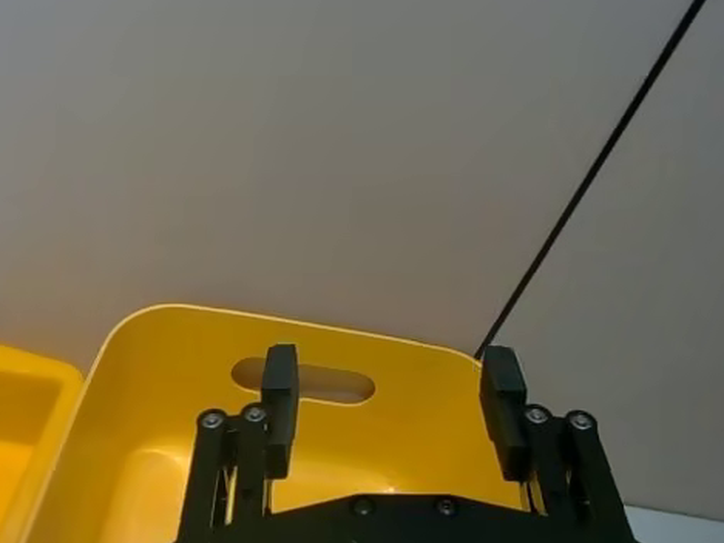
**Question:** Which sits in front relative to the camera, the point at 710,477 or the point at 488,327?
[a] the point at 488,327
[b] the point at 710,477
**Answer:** [a]

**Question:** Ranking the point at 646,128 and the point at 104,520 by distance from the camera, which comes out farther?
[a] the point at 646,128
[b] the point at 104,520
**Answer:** [b]

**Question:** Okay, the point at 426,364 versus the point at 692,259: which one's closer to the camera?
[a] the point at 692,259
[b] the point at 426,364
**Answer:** [a]

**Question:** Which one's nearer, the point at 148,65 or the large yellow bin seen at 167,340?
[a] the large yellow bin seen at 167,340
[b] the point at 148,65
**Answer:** [b]

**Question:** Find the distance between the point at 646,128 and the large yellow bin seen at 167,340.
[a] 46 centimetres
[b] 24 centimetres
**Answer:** [b]

